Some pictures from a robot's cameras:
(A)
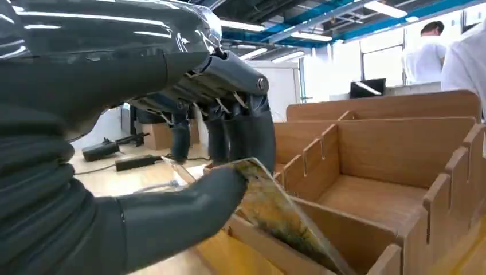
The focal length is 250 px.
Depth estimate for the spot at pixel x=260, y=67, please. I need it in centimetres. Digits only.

57.2

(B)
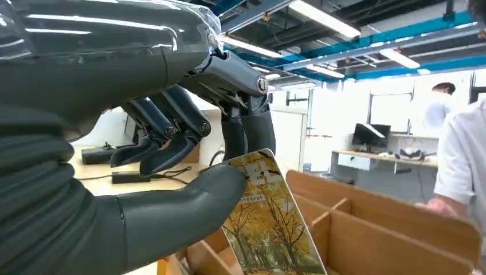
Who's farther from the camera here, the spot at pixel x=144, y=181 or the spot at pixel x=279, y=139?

spot at pixel x=144, y=181

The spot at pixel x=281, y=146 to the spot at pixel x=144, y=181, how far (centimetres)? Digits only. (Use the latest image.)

42.4

